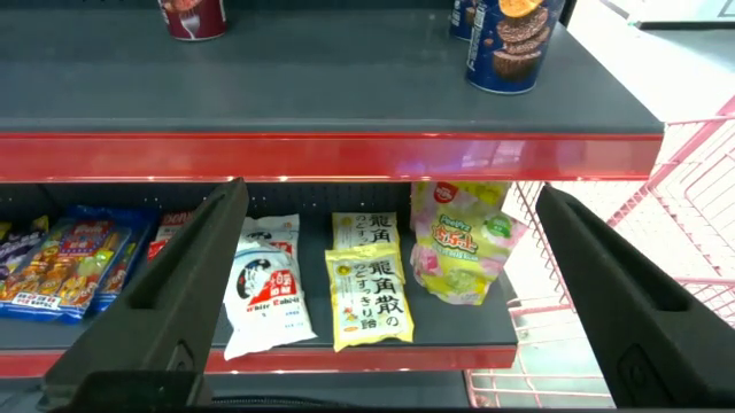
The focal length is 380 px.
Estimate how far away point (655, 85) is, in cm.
228.7
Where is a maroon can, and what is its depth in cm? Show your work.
Location: (195, 17)
Edge pixels: (165, 20), (225, 20)
Apparent span = 225 - 165 = 60 px
Real span ≈ 6.3 cm
Depth = focal length * real span / apparent span = 380 * 6.3 / 60 = 39.9 cm
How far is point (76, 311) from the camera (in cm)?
59.2
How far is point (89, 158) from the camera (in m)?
0.301
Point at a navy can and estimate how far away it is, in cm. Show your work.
Location: (513, 22)
Edge pixels: (472, 36), (546, 49)
Apparent span = sqrt((546 - 472)^2 + (49 - 36)^2) = 75 px
Real span ≈ 6.2 cm
Depth = focal length * real span / apparent span = 380 * 6.2 / 75 = 31.4 cm
